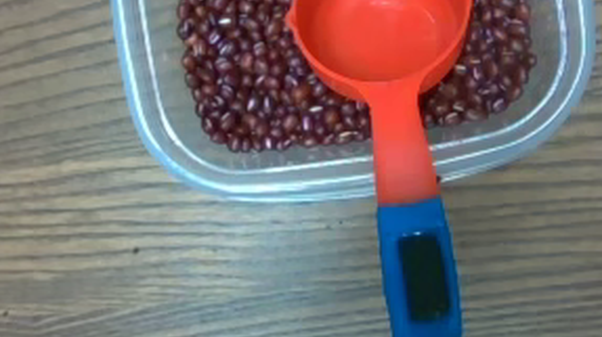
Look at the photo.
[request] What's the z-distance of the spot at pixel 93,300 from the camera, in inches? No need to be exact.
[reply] 13 inches
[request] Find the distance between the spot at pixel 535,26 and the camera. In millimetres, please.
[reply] 245 millimetres
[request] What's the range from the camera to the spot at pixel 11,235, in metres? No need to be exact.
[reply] 0.33 metres
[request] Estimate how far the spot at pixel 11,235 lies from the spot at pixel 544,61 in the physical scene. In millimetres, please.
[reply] 254 millimetres
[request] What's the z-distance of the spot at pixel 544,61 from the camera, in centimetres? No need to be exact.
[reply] 24 centimetres
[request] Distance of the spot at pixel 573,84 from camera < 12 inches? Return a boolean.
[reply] true
